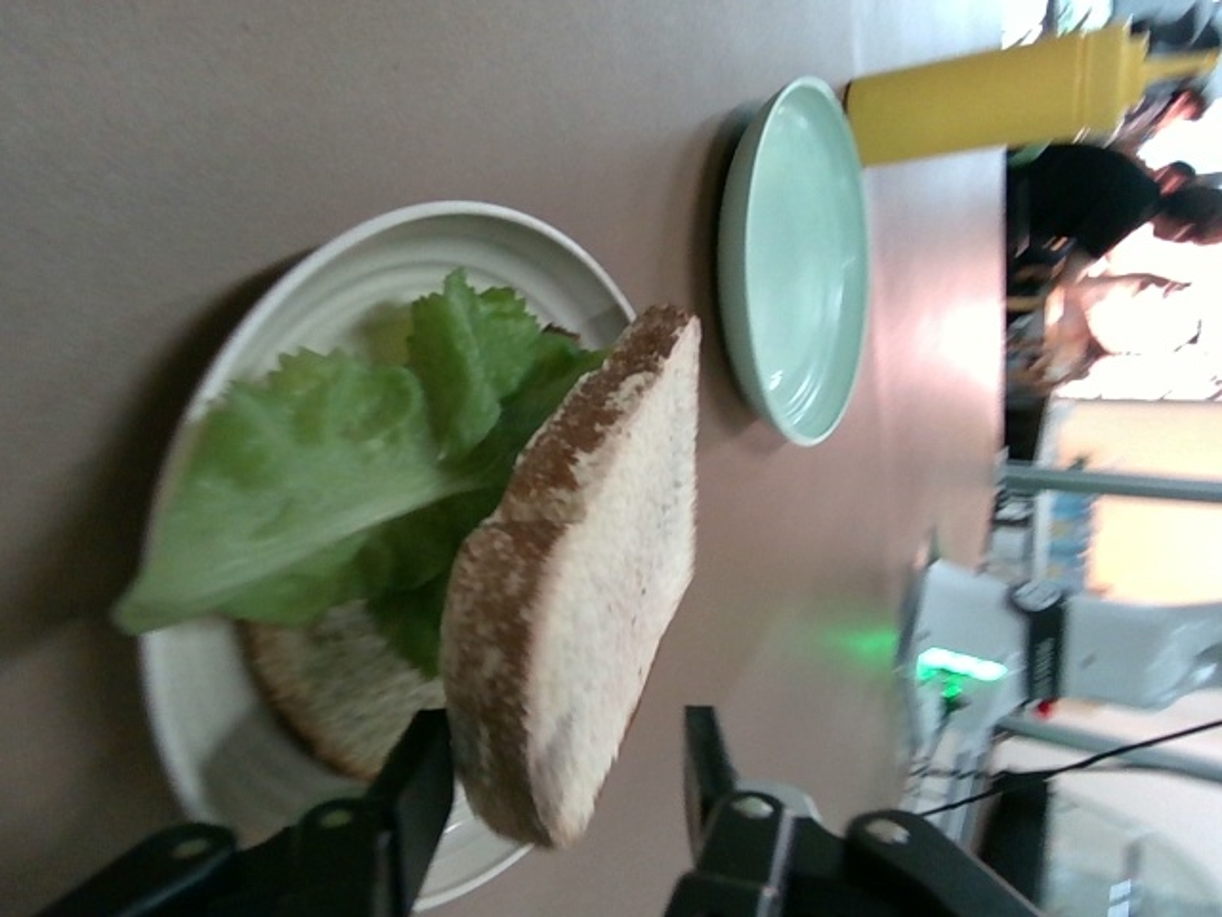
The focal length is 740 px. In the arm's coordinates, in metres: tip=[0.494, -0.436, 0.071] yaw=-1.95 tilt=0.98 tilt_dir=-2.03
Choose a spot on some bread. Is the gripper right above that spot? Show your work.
Bread: pixel (569, 581)
Spot straight below the gripper: (570, 746)
Error right in the picture ≈ -0.010 m
Error up in the picture ≈ 0.041 m
Picture right, in the arm's axes = (cos(yaw), sin(yaw)) = (cos(-1.95), sin(-1.95)) = (-0.370, -0.929)
Picture up, in the arm's axes = (-sin(yaw), cos(yaw)) = (0.929, -0.370)
Move = error right * picture right + error up * picture up = -0.010 * (-0.370, -0.929) + 0.041 * (0.929, -0.370) = (0.042, -0.006) m
Target = tip + move = (0.494, -0.436) + (0.042, -0.006) = (0.536, -0.442) m
Distance to move = sqrt(0.042^2 + (-0.006)^2) = 0.042 m
Lined up (within 0.02 m)? 0.042 >= 0.02, so no
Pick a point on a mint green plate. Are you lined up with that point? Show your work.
Mint green plate: pixel (791, 234)
Spot straight below the gripper: (570, 746)
Error right in the picture ≈ 0.320 m
Error up in the picture ≈ 0.154 m
Picture right, in the arm's axes = (cos(yaw), sin(yaw)) = (cos(-1.95), sin(-1.95)) = (-0.370, -0.929)
Picture up, in the arm's axes = (-sin(yaw), cos(yaw)) = (0.929, -0.370)
Move = error right * picture right + error up * picture up = 0.320 * (-0.370, -0.929) + 0.154 * (0.929, -0.370) = (0.025, -0.354) m
Target = tip + move = (0.494, -0.436) + (0.025, -0.354) = (0.519, -0.790) m
Distance to move = sqrt(0.025^2 + (-0.354)^2) = 0.355 m
Lined up (within 0.02 m)? 0.355 >= 0.02, so no
